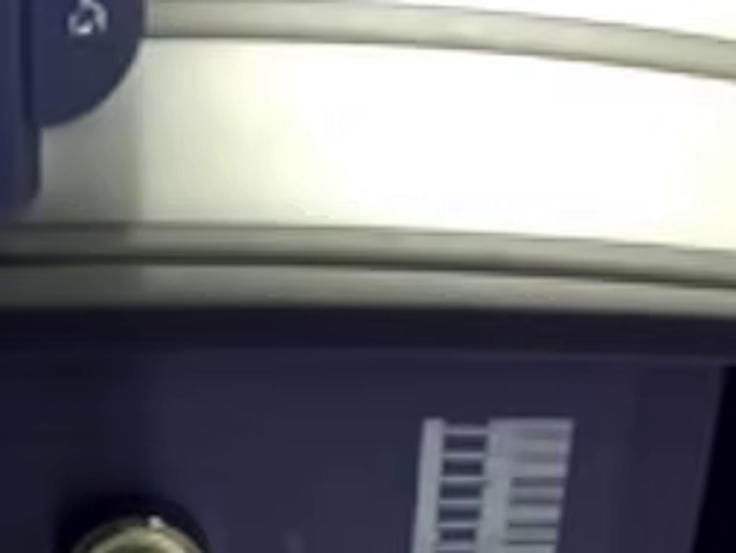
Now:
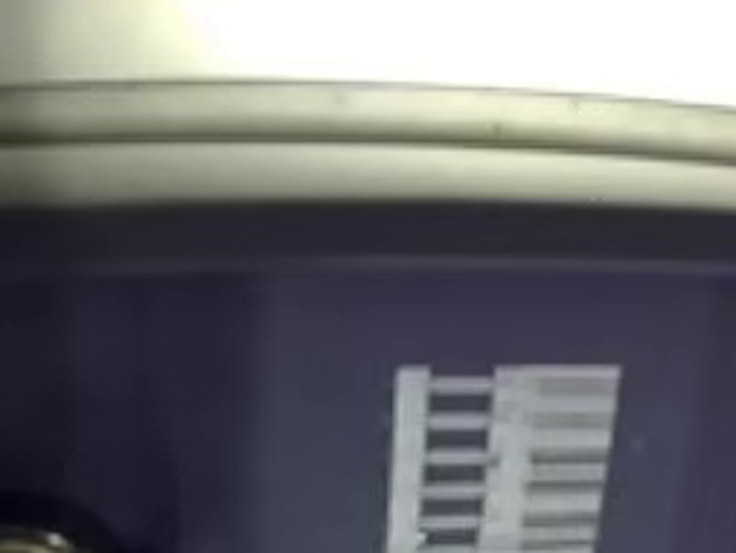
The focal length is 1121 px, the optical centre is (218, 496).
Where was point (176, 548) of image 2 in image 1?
[268, 539]
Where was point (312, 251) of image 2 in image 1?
[375, 346]
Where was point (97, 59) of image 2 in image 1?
[235, 207]
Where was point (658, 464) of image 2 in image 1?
[600, 487]
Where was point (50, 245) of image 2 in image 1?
[207, 335]
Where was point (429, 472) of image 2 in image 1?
[443, 490]
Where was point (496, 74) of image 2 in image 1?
[493, 225]
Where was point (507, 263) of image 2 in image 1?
[495, 356]
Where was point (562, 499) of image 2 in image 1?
[534, 510]
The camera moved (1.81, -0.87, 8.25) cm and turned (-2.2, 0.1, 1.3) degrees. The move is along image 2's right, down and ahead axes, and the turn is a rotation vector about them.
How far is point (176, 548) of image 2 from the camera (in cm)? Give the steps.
Same point in image 1: (268, 539)
Lens distortion: small
Without the rotation = (268, 539) rotated by (2.2, -0.1, -1.3) degrees = (266, 495)
Parallax in x = 266 − 176 = 90 px
Pixels from centre = 266 − 218 = 48 px
Depth = (focal length × move right − pixels from centre × move ahead) / parallax = (1121 × 1.81 − 48 × 8.25) / 90 = (2029.01 − 396) / 90 = 1633.01 / 90 = 18.1 cm
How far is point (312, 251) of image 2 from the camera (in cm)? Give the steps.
Same point in image 1: (375, 346)
Lens distortion: small
Without the rotation = (375, 346) rotated by (2.2, -0.1, -1.3) degrees = (370, 298)
Parallax in x = 370 − 312 = 58 px
Pixels from centre = 370 − 218 = 152 px
Depth = (focal length × move right − pixels from centre × move ahead) / parallax = (1121 × 1.81 − 152 × 8.25) / 58 = (2029.01 − 1254) / 58 = 775.01 / 58 = 13.4 cm
